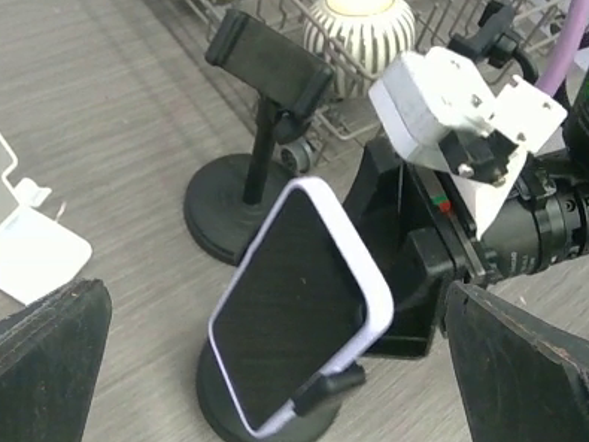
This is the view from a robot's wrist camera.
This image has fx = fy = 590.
**Question:** Where along the depth axis is the point at x=178, y=11, counting from the camera in cm? A rough figure will do. Say it as you would aloud.
**Answer:** Sixty-three centimetres.

**Question:** Where along the depth axis is the point at x=275, y=69, counting from the camera in cm? A rough figure will do. Say it as you would aloud.
**Answer:** Thirty-five centimetres.

**Question:** Where along the depth axis is the point at x=134, y=179, counting from the camera in cm? A rough figure will do. Say it as you would aloud.
**Answer:** Fifty-one centimetres.

**Question:** Where along the depth axis is the point at x=131, y=399, counting from the camera in cm? A rough figure will do. Say it as you would aloud.
**Answer:** Forty-one centimetres.

**Question:** Where along the depth axis is the point at x=242, y=430, counting from the camera in cm? A rough figure will do. Say it as you would aloud.
**Answer:** Forty centimetres.

**Question:** Where along the depth axis is the point at x=401, y=66, counting from the camera in cm? A rough figure will do. Say it as you would aloud.
**Answer:** Twenty-two centimetres.

**Question:** Estimate how far from the lens the point at x=140, y=236 is. In cm, please. A rough figure will do. Say it as you would aloud.
**Answer:** Forty-eight centimetres.

**Question:** Can you measure the point at x=178, y=11 to the point at x=242, y=430 in cm? A rough figure will do. Say it as you would aloud.
**Answer:** Forty-four centimetres.

